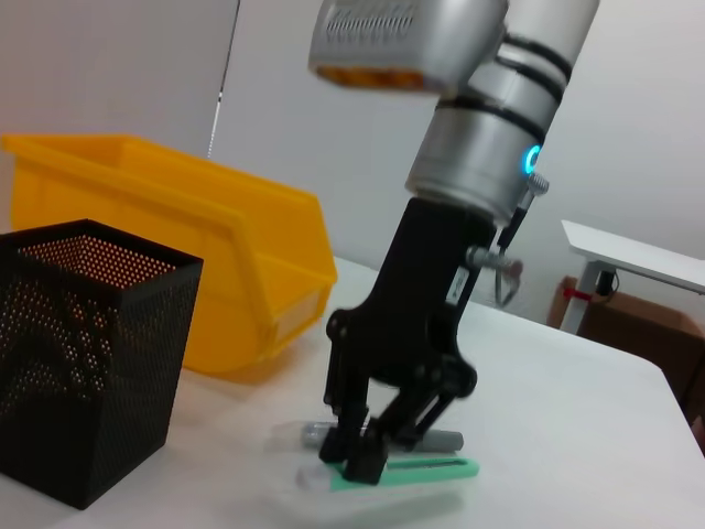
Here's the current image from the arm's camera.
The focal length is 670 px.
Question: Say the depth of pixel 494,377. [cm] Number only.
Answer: 58.4

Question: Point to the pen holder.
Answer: 89,353

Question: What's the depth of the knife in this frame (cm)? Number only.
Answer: 38.5

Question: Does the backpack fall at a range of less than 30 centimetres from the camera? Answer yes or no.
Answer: not in view

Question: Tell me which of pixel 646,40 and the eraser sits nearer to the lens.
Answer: no eraser in this image

